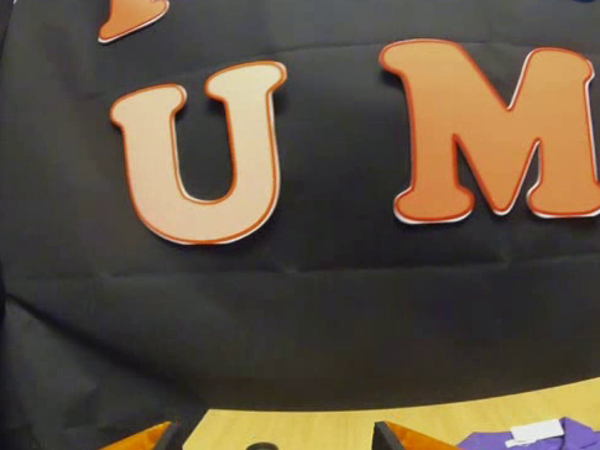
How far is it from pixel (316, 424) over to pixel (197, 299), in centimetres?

35.5cm

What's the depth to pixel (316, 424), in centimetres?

66.3cm

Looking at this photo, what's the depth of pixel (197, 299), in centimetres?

69.1cm

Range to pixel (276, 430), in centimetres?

64.4cm

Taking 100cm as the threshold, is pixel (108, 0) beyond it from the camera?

no

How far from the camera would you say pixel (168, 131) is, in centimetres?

66.2cm

